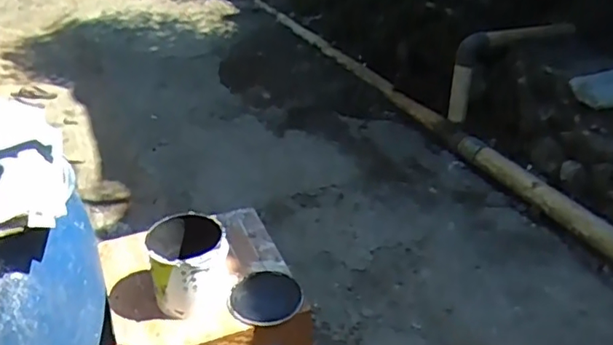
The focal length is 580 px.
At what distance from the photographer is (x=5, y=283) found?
112.8cm

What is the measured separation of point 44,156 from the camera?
48.60 inches

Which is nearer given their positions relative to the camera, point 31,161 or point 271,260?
point 31,161

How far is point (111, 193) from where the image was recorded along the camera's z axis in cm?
258.8

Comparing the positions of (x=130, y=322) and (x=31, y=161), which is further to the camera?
(x=130, y=322)

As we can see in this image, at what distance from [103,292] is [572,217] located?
198.5cm

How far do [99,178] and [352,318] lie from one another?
4.429 feet

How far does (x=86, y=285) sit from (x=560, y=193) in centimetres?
211.5

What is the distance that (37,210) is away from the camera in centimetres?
106.9

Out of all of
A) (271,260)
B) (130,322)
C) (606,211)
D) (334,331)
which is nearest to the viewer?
(130,322)

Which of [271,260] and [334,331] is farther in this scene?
[334,331]

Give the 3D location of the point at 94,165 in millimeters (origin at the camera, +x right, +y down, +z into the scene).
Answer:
(-1020, -33, 2791)

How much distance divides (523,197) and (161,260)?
2.020 metres

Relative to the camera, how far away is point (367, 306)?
2146 millimetres

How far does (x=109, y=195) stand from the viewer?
258.2 cm

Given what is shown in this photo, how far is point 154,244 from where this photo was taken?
1.328 metres

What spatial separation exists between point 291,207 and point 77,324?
1.318m

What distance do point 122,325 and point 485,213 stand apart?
1.836 m

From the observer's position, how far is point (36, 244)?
3.758 feet

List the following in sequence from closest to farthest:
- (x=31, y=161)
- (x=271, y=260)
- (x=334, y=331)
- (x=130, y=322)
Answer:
(x=31, y=161)
(x=130, y=322)
(x=271, y=260)
(x=334, y=331)

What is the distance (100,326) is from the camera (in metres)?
1.383

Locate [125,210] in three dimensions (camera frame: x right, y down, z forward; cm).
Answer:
(-78.4, 16.6, 251.6)

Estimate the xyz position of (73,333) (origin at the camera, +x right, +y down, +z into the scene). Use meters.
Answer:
(-0.523, 0.362, 1.306)
